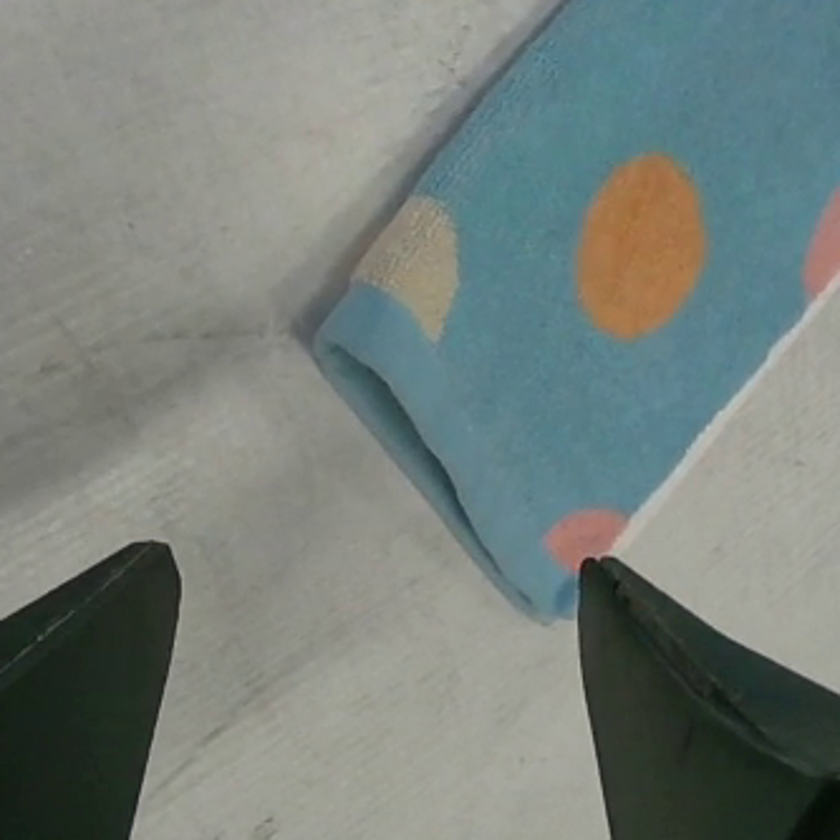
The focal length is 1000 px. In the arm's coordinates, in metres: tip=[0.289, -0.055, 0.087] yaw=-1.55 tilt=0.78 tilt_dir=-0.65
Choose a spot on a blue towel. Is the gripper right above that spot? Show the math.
Blue towel: at (717, 119)
Where the gripper would land: (196, 448)
Offset right in the picture ≈ 0.147 m
Offset up in the picture ≈ 0.070 m
Picture right, in the arm's axes = (cos(yaw), sin(yaw)) = (cos(-1.55), sin(-1.55)) = (0.021, -1.000)
Picture up, in the arm's axes = (-sin(yaw), cos(yaw)) = (1.000, 0.021)
Move = offset right × picture right + offset up × picture up = 0.147 × (0.021, -1.000) + 0.070 × (1.000, 0.021) = (0.073, -0.146) m
Goal = tip + move = (0.289, -0.055) + (0.073, -0.146) = (0.362, -0.201) m
Distance to move = √(0.073² + (-0.146)²) = 0.163 m
Lined up (within 0.02 m)? 0.163 ≥ 0.02, so no
